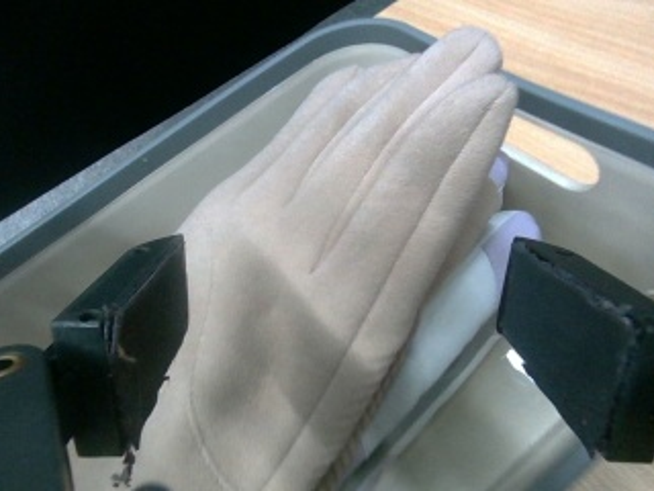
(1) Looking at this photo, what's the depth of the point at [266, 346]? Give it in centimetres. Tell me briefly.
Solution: 11.1 centimetres or so.
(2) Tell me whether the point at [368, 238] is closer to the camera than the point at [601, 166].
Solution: Yes
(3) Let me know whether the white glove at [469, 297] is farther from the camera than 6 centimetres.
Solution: Yes
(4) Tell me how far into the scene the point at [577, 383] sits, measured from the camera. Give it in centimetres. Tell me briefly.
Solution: Estimated at 7.8 centimetres.
